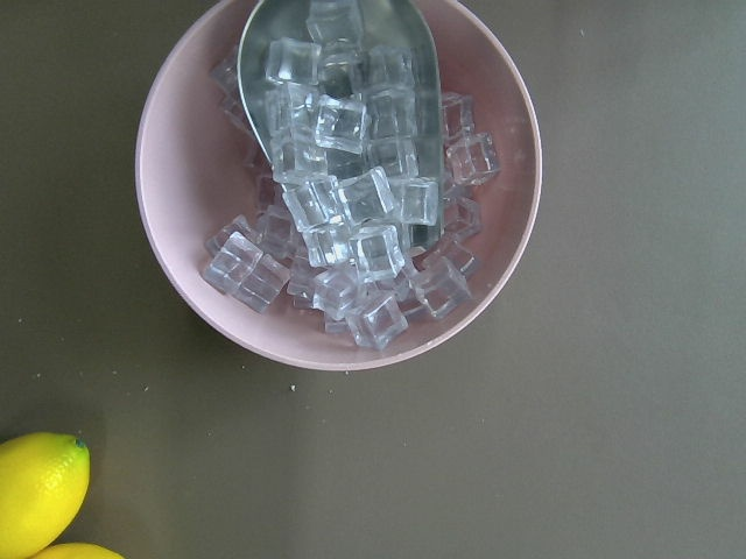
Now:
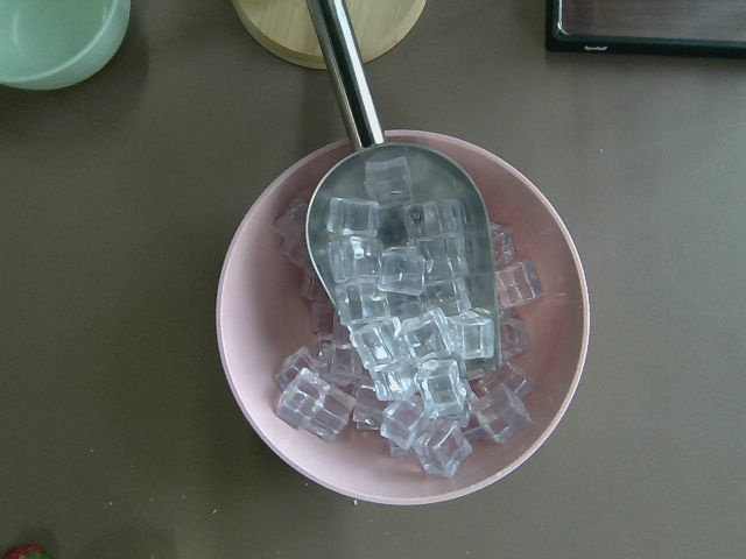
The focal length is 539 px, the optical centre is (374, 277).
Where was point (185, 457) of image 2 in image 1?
[118, 331]
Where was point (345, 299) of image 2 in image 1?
[280, 156]
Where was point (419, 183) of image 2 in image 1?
[367, 26]
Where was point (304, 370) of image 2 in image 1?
[236, 234]
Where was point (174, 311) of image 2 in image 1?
[110, 178]
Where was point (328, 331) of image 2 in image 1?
[269, 203]
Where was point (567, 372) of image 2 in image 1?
[513, 245]
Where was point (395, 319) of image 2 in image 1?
[332, 178]
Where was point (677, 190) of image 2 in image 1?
[659, 81]
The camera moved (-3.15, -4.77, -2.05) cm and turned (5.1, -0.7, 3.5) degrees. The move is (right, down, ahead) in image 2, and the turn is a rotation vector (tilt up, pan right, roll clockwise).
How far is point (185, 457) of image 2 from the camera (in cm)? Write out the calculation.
In image 1: (118, 331)
Lens distortion: small
Without the rotation = (118, 331) rotated by (-5.1, 0.7, -3.5) degrees = (128, 395)
Disparity in y = 395 - 457 = -62 px
Pixels from centre = 395 - 277 = 118 px
Depth = (focal length · move down - pixels from centre · move ahead) / disparity = (539 · (-4.77) - 118 · (-2.05)) / (-62) = (-2571.03 - (-241.9)) / (-62) = -2329.13 / (-62) = 37.6 cm
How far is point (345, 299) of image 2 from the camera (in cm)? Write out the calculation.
In image 1: (280, 156)
Lens distortion: small
Without the rotation = (280, 156) rotated by (-5.1, 0.7, -3.5) degrees = (283, 211)
Disparity in y = 211 - 299 = -88 px
Pixels from centre = 211 - 277 = -66 px
Depth = (focal length · move down - pixels from centre · move ahead) / disparity = (539 · (-4.77) - (-66) · (-2.05)) / (-88) = (-2571.03 - 135.3) / (-88) = -2706.33 / (-88) = 30.8 cm
